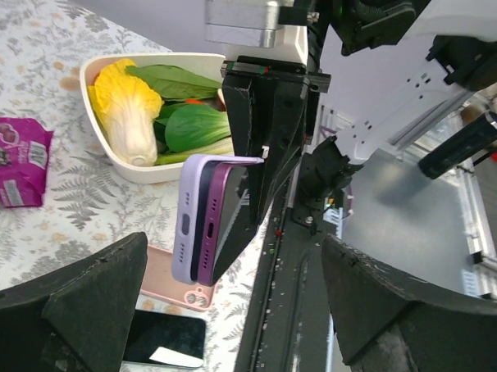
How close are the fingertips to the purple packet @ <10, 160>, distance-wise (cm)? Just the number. 45.0
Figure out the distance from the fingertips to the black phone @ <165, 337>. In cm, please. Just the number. 37.2
